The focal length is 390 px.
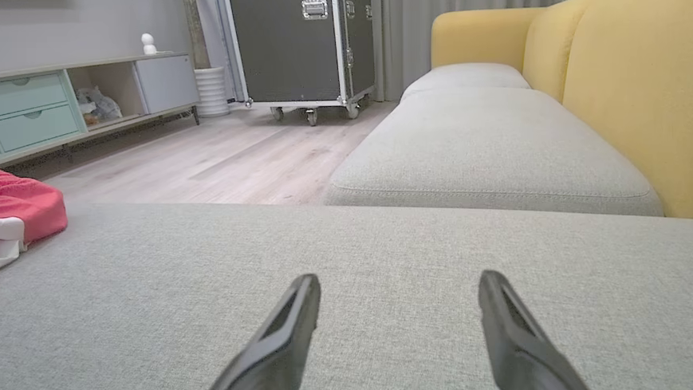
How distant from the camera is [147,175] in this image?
2057 mm

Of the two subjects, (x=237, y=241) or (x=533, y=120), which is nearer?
(x=237, y=241)

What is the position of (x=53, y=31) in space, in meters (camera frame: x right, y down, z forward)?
(-1.660, -0.919, 2.530)

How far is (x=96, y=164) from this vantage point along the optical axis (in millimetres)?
2324

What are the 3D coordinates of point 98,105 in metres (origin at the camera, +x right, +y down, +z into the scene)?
(-1.471, -0.520, 2.604)

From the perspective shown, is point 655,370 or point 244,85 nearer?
point 655,370

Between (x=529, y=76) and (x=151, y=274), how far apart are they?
2.251 m

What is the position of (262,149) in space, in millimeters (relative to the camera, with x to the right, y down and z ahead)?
(-463, -246, 2349)

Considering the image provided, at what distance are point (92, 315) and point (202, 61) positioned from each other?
3.501 metres

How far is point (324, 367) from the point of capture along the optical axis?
224mm

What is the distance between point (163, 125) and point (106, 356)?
3263 millimetres

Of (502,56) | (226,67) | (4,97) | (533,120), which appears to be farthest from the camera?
(226,67)

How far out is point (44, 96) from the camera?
2111 millimetres

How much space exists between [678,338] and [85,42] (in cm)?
325.8

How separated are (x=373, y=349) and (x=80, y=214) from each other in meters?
0.460

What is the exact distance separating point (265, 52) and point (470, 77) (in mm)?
1447

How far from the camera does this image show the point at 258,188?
175.2cm

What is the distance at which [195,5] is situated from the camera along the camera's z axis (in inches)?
132.46

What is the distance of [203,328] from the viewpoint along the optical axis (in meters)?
0.270

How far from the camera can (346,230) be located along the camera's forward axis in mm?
395

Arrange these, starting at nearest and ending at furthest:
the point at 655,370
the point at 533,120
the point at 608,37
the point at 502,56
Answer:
the point at 655,370, the point at 533,120, the point at 608,37, the point at 502,56

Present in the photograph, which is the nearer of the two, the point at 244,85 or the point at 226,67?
the point at 244,85

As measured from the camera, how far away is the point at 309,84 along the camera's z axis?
2.771m
